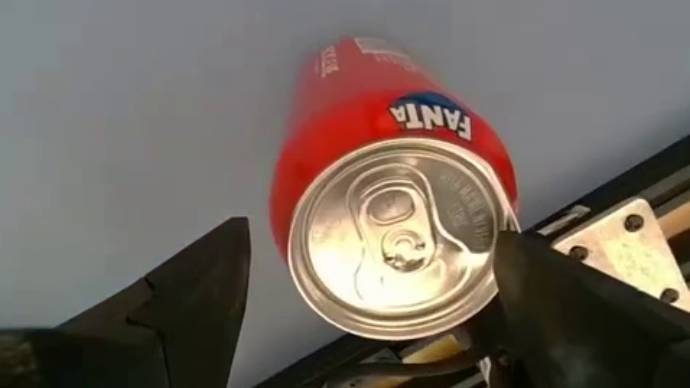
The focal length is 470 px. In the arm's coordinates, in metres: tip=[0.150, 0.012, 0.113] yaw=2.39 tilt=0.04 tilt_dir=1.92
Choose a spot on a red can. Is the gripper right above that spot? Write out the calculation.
Red can: pixel (387, 219)
Going straight down, the gripper lands at: (386, 246)
Error right in the picture ≈ 0.000 m
Error up in the picture ≈ 0.006 m
Picture right, in the arm's axes = (cos(yaw), sin(yaw)) = (cos(2.39), sin(2.39)) = (-0.731, 0.683)
Picture up, in the arm's axes = (-sin(yaw), cos(yaw)) = (-0.683, -0.731)
Move = error right * picture right + error up * picture up = 0.000 * (-0.731, 0.683) + 0.006 * (-0.683, -0.731) = (-0.004, -0.004) m
Target = tip + move = (0.150, 0.012) + (-0.004, -0.004) = (0.146, 0.008) m
Length of the move = sqrt((-0.004)^2 + (-0.004)^2) = 0.006 m
Lined up (within 0.02 m)? 0.006 < 0.02, so yes
